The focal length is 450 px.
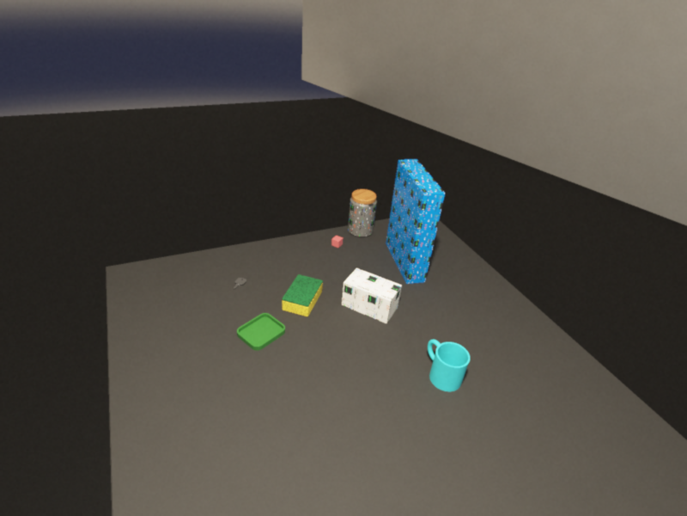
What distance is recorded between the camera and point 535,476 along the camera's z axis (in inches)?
32.33

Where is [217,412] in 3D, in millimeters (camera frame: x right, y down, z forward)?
(-248, 304, 884)

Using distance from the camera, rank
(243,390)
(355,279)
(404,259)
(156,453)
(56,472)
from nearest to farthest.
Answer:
1. (156,453)
2. (243,390)
3. (355,279)
4. (404,259)
5. (56,472)

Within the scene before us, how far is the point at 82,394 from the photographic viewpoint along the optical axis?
1929mm

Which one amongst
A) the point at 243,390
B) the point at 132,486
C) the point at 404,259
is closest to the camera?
the point at 132,486

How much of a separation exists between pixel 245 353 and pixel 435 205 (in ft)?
1.91

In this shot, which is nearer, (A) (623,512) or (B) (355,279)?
(A) (623,512)

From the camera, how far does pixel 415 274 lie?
49.03 inches

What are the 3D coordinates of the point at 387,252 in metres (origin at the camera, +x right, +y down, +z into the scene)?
(0.136, -0.017, 1.380)

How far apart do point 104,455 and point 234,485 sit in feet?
4.10

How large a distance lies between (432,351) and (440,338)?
8.5 cm

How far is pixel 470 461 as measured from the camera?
2.746 feet

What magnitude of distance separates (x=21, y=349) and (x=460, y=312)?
206.4 cm

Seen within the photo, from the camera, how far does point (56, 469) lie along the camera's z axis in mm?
1662

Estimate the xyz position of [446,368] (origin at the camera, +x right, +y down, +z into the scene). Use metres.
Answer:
(0.213, 0.229, 0.929)

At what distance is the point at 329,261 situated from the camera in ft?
4.34

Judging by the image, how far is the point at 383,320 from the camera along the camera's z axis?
44.13 inches

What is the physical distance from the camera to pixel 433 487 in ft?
2.60

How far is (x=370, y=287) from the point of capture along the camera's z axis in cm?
111.2

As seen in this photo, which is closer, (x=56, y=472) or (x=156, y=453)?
(x=156, y=453)

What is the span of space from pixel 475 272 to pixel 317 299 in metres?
0.49

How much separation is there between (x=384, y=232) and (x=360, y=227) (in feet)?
0.33
